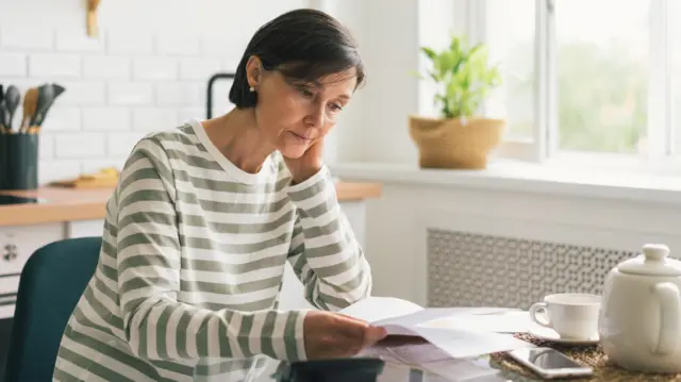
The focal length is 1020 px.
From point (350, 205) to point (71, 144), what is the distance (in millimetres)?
883

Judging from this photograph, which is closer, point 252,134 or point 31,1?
point 252,134

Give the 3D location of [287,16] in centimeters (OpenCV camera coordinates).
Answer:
(-8, -28, 164)

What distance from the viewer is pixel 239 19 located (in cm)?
350

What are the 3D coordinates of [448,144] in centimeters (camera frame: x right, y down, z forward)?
(34, -15, 321)

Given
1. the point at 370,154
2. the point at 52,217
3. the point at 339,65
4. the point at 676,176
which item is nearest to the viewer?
the point at 339,65

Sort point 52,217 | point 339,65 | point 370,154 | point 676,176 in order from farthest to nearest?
point 370,154
point 676,176
point 52,217
point 339,65

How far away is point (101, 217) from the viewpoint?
103 inches

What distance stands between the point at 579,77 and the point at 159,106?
4.46ft

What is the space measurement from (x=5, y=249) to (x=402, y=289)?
141 cm

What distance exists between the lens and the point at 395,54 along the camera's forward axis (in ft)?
11.9

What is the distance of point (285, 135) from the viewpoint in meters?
1.66

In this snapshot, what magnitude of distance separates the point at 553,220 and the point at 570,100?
548 mm

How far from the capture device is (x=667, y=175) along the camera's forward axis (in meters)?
3.00

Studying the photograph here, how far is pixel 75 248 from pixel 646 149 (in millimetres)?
1884

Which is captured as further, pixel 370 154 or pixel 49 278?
pixel 370 154

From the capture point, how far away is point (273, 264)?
1.77 m

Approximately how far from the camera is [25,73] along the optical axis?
119 inches

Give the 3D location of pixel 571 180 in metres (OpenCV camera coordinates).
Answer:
(0.65, -0.03, 2.84)

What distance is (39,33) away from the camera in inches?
120

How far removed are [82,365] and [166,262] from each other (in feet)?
0.89

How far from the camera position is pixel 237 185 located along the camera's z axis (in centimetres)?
172
